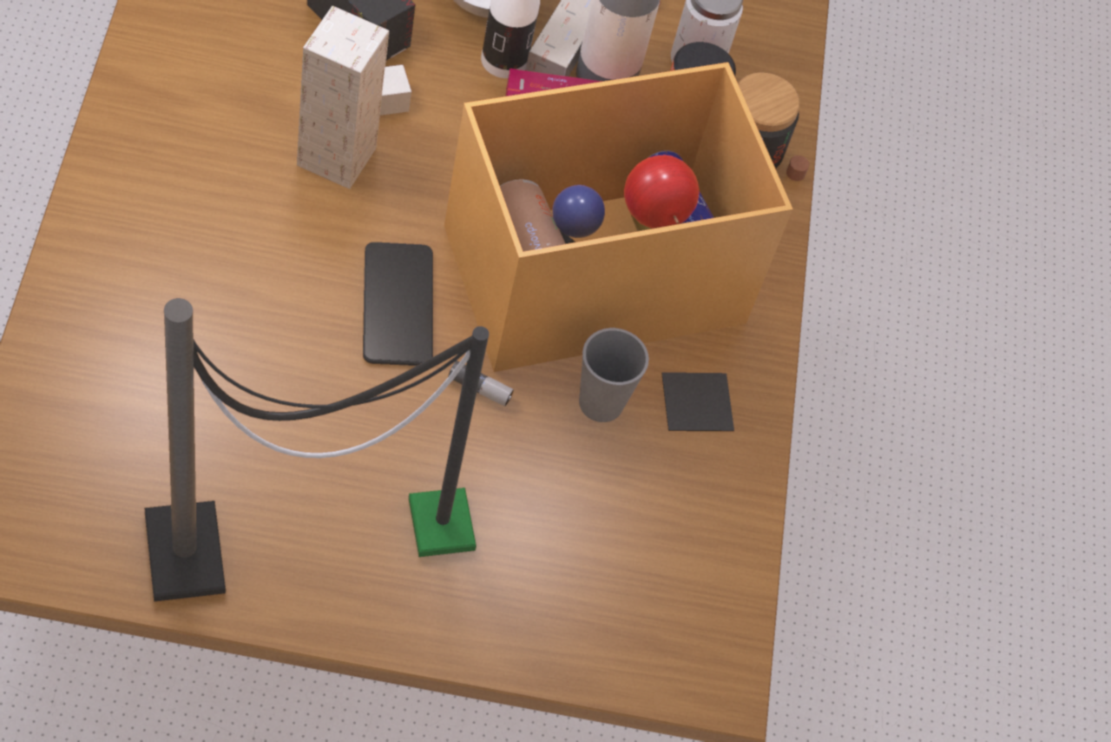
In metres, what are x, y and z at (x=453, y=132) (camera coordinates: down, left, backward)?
(-0.279, 0.120, -2.386)

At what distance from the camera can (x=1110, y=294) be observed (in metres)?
3.297

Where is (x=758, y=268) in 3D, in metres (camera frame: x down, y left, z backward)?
(-0.111, -0.219, -2.201)

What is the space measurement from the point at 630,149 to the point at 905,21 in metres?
1.416

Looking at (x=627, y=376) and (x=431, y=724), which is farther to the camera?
(x=431, y=724)

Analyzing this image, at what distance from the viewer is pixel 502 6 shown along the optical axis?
2347mm

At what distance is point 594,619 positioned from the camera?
2.082 m

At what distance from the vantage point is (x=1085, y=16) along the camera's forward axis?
3.618 m

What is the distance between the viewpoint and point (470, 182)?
216.3 centimetres

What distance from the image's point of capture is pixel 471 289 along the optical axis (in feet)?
7.369

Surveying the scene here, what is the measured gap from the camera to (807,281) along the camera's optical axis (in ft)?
10.574

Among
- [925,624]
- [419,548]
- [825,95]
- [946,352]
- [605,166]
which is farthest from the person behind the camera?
[825,95]

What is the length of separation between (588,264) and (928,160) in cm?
144.9

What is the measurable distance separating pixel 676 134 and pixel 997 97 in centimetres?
136.4

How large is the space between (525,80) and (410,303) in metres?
0.333

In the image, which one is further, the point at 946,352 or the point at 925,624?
the point at 946,352

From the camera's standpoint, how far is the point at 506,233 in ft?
6.773
